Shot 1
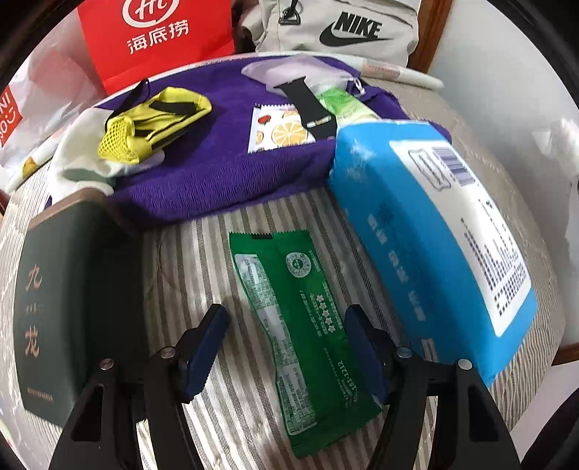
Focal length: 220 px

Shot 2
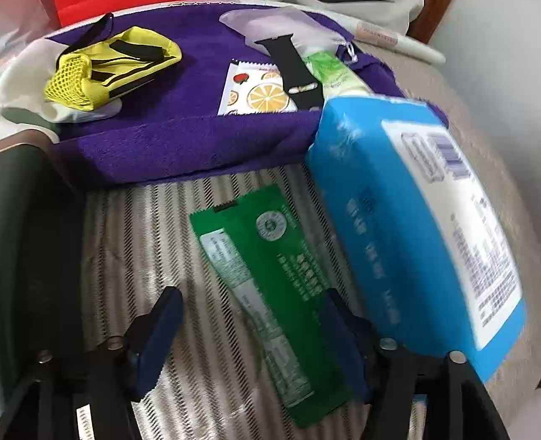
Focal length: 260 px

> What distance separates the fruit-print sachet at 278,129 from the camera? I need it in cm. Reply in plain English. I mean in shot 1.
It's about 16.6 centimeters away.
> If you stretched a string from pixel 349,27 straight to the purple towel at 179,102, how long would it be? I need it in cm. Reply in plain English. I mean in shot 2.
Looks like 27.3 centimeters.
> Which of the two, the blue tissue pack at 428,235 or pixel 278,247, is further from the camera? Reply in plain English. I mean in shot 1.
Pixel 278,247, I'd say.
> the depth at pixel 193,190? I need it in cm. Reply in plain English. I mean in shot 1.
I'd say 11.9 centimeters.
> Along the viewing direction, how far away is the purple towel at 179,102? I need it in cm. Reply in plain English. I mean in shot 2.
Its depth is about 16.5 centimeters.
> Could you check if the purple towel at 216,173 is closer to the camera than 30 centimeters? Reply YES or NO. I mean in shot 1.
YES.
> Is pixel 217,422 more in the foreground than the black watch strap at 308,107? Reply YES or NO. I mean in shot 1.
YES.
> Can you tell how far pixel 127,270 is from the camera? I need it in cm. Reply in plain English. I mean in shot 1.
I'd say 10.2 centimeters.
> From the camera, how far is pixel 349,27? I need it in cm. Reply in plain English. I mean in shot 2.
27.1 centimeters, roughly.
